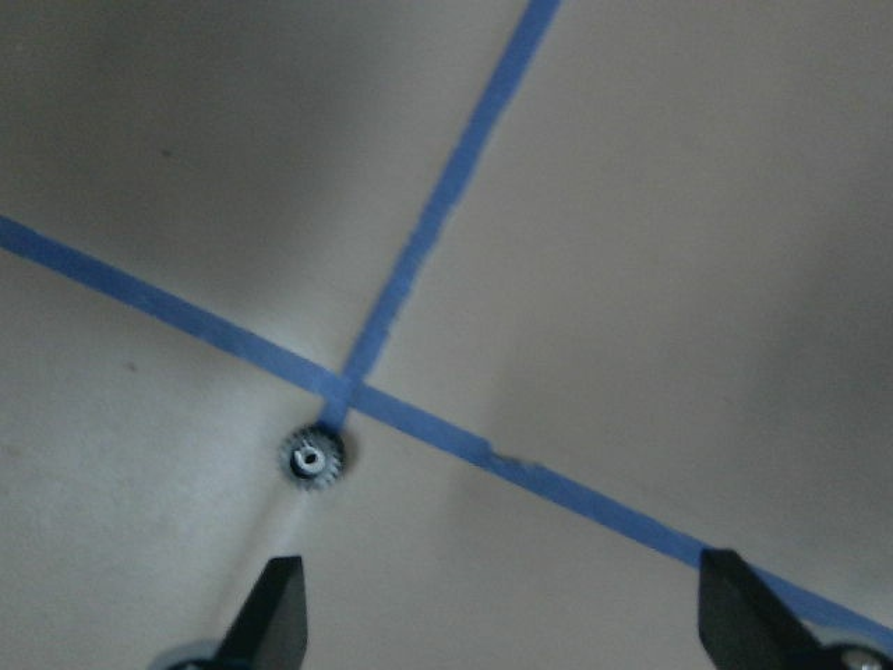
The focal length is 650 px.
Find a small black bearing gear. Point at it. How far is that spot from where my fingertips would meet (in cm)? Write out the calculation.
Where the fingertips would meet: at (497, 568), depth ≈ 16.0 cm
Small black bearing gear: at (314, 447), depth ≈ 22.8 cm
Forward = object depth − fingertip depth = 22.8 − 16.0 = 6.8 cm
Right of the fingertips ≈ -5.9 cm
Down from the fingertips ≈ -1.8 cm
Total distance = √(forward² + right² + down²) = √(6.8² + (-5.9)² + (-1.8)²) = 9.2 cm
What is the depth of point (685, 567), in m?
0.23
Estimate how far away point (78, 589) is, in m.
0.23
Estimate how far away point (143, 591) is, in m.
0.23
